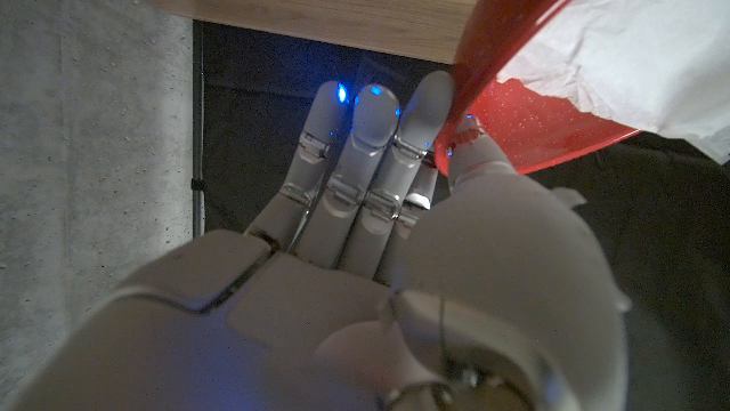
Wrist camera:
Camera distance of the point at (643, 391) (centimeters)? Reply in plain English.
About 45.4 cm from the camera.
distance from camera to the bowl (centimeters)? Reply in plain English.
15.7 cm or so.
